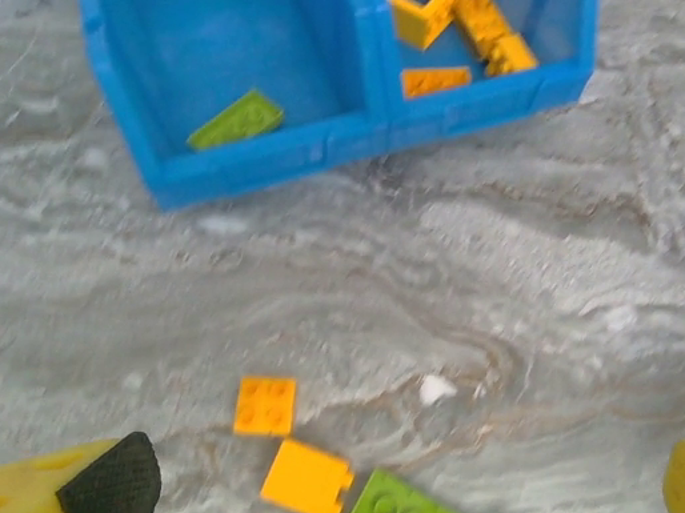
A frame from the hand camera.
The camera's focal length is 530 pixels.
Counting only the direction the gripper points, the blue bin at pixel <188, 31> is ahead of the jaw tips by 0.398 meters.
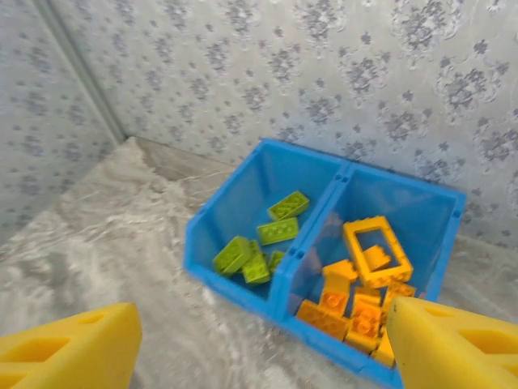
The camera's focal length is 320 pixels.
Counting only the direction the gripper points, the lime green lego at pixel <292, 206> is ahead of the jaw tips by 0.409 meters.
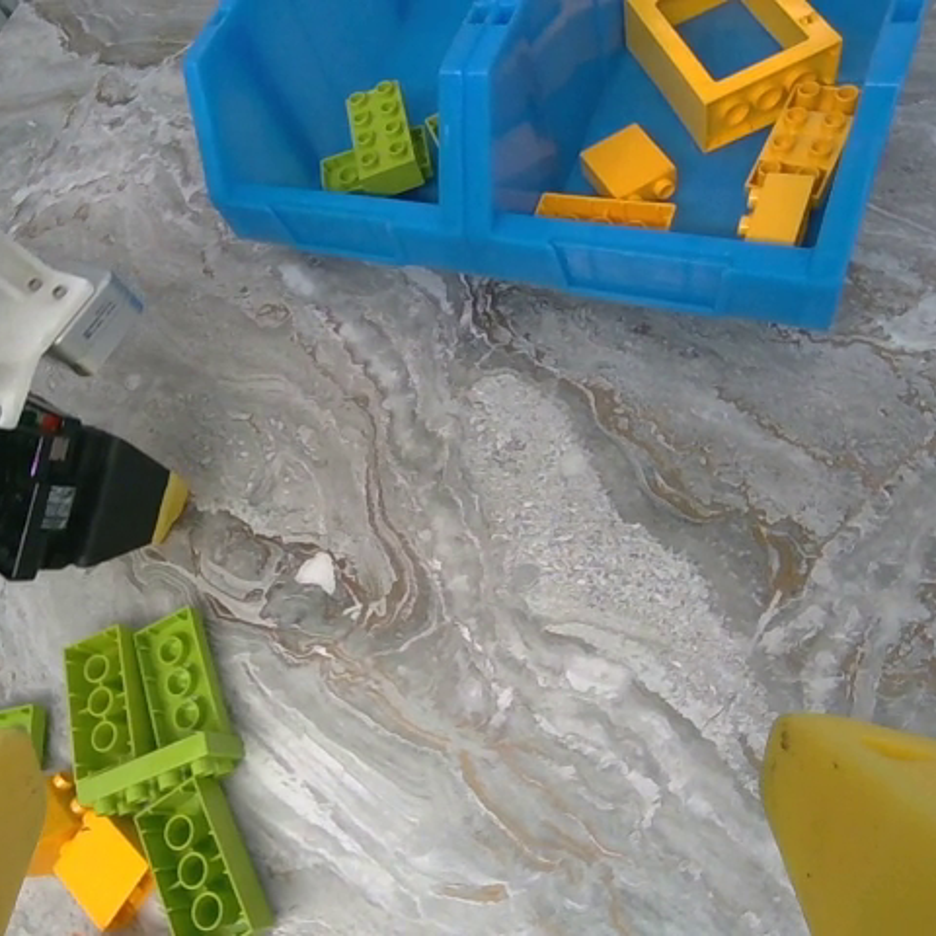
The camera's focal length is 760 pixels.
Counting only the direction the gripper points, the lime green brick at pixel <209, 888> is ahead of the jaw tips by 0.128 meters.
